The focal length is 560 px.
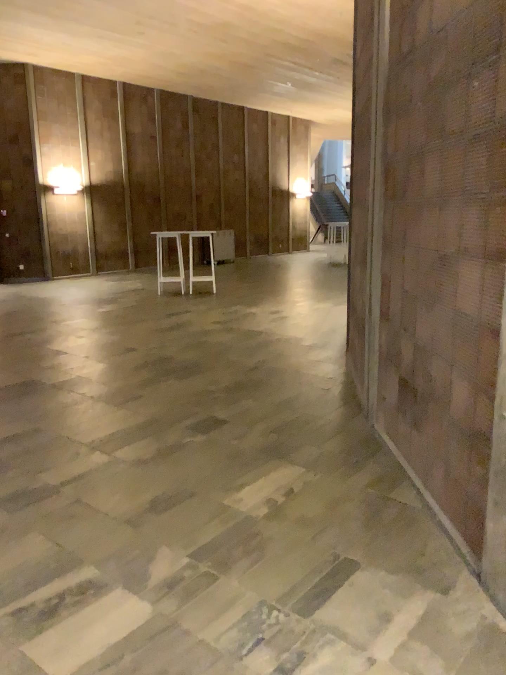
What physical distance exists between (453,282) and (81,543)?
6.91 ft

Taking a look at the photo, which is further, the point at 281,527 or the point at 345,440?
the point at 345,440

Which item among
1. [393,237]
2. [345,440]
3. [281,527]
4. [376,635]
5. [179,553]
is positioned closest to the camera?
[376,635]

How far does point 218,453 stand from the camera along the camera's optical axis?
3.56 m

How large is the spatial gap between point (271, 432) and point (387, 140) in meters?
2.06

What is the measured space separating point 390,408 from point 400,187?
53.6 inches

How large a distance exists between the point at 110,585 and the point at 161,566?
0.22 meters

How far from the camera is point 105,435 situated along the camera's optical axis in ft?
12.7

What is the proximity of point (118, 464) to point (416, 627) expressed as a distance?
2009mm

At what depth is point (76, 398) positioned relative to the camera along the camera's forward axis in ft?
15.1

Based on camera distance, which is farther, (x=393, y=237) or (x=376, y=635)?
(x=393, y=237)

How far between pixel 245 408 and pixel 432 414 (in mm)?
1804

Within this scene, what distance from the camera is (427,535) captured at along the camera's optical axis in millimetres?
2631

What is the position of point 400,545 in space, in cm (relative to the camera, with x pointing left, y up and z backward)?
(-67, -96, -256)

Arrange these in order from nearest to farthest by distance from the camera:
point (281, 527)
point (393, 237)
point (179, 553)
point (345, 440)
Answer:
point (179, 553)
point (281, 527)
point (393, 237)
point (345, 440)

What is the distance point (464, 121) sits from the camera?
2344 mm

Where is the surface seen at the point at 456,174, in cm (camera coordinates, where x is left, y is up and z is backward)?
(-89, 71, -244)

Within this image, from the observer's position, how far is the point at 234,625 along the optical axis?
2.10m

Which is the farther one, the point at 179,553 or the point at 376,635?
the point at 179,553

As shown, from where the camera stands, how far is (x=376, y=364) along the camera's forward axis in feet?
12.6

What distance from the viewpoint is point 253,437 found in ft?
12.5

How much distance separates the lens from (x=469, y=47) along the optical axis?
7.46ft

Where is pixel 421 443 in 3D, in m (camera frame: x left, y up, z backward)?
(-0.89, -0.57, -2.95)
